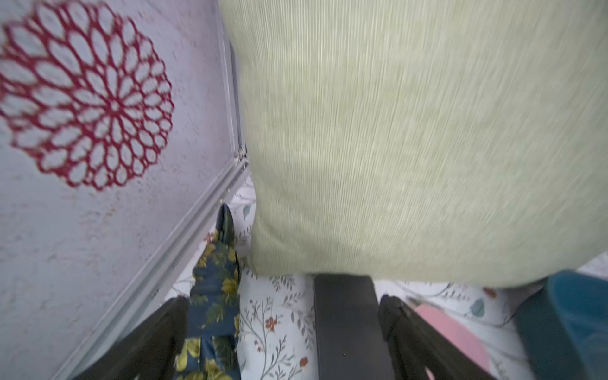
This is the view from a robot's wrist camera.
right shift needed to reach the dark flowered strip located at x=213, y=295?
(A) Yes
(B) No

B

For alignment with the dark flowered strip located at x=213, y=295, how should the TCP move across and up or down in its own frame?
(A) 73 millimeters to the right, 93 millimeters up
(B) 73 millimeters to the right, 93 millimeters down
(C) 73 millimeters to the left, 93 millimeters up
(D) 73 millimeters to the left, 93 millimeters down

D

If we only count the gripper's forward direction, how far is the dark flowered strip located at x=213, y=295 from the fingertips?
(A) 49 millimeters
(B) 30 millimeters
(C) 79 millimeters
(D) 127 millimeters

C

